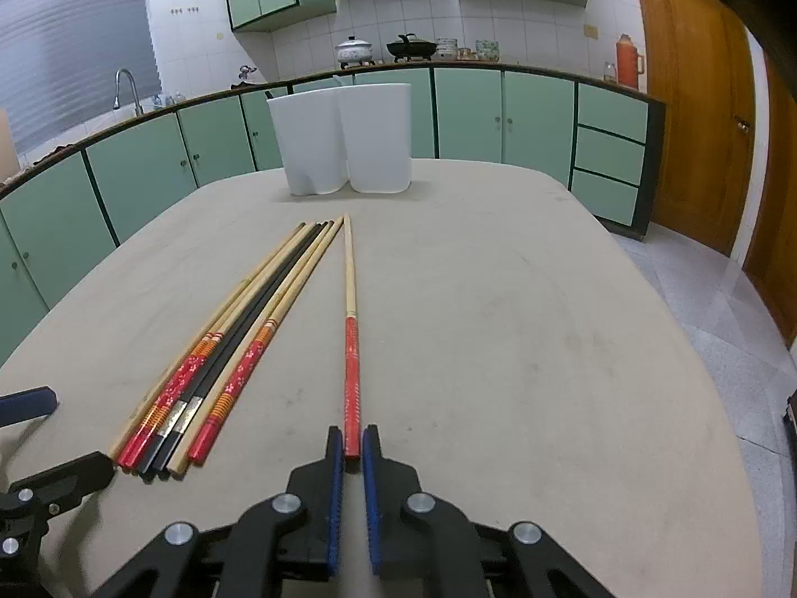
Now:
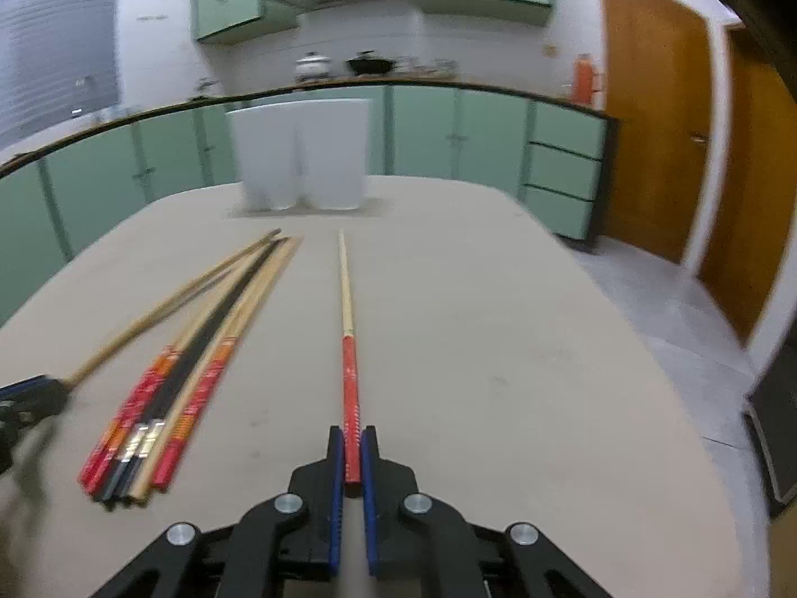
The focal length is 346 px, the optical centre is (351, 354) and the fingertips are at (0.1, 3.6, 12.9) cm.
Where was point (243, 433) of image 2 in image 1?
[278, 411]
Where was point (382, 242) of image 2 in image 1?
[423, 226]
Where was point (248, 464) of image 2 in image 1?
[280, 441]
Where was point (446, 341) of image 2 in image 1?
[479, 327]
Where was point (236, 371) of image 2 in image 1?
[275, 352]
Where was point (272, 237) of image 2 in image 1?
[316, 221]
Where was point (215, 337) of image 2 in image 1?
[257, 319]
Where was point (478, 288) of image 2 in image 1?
[515, 274]
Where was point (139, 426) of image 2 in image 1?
[179, 403]
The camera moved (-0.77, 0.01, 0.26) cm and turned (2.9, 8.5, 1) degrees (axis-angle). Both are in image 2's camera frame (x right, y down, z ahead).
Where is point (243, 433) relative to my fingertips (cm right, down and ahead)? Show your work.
Same point in image 1: (278, 411)
Lens distortion: too large to triangulate
Depth ≈ 13.8 cm
Right of the camera ≈ -4.5 cm
Down from the camera ≈ 3.3 cm
From the fingertips = (right, down, depth) - fingertips = (-4.5, 3.3, 13.8) - (0.1, 3.6, 12.9) = (-4.6, -0.3, 0.9) cm
Between the fingers? maybe
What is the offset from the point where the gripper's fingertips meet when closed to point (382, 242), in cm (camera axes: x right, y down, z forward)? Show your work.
Same point in image 1: (423, 226)
Lens distortion: too large to triangulate
Depth ≈ 27.9 cm
Right of the camera ≈ 2.6 cm
Down from the camera ≈ -9.4 cm
From the fingertips = (right, down, depth) - fingertips = (2.6, -9.4, 27.9) - (0.1, 3.6, 12.9) = (2.5, -13.0, 15.0) cm
Between the fingers? no
